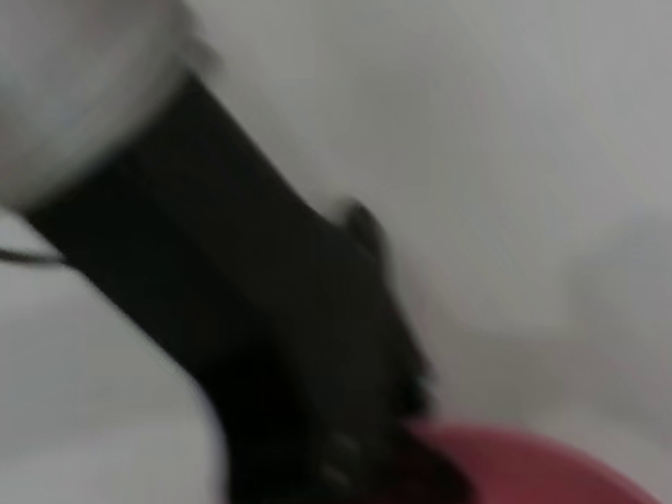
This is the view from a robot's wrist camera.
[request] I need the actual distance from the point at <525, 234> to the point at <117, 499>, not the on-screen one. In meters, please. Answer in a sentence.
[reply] The distance of the point at <525, 234> from the point at <117, 499> is about 0.197 m.
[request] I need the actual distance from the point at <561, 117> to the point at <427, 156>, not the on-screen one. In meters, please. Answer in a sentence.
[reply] The distance of the point at <561, 117> from the point at <427, 156> is about 0.064 m.
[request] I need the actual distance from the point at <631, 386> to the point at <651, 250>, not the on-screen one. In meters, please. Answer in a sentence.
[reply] The distance of the point at <631, 386> from the point at <651, 250> is about 0.066 m.
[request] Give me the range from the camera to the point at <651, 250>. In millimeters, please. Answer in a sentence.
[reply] From the viewpoint of this photo, the point at <651, 250> is 445 mm away.
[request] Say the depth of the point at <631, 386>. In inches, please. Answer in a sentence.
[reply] The point at <631, 386> sits 16.0 in from the camera.
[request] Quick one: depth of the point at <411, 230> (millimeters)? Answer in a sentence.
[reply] Seen from the camera, the point at <411, 230> lies at a depth of 458 mm.
